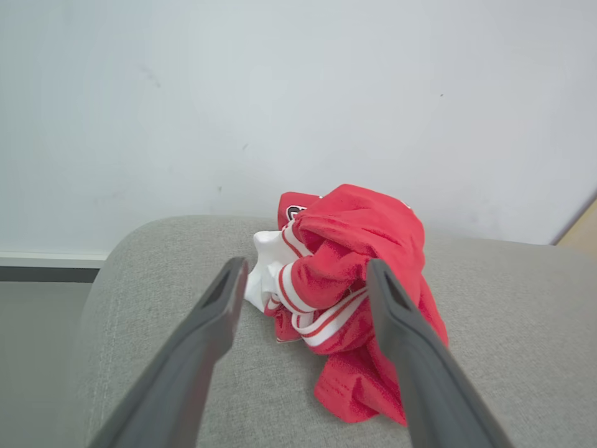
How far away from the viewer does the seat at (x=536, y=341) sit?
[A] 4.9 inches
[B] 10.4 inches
B
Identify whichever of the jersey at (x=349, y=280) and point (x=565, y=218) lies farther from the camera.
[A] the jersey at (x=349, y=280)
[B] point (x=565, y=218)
B
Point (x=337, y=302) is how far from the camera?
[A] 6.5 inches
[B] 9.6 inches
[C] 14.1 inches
A
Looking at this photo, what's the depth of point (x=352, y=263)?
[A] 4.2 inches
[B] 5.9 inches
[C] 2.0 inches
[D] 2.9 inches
B
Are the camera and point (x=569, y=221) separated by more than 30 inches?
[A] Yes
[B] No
A
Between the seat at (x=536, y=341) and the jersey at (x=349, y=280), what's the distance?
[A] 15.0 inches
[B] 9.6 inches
B
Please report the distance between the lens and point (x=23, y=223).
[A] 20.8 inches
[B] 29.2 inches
A
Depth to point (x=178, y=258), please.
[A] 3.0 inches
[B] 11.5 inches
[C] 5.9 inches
B
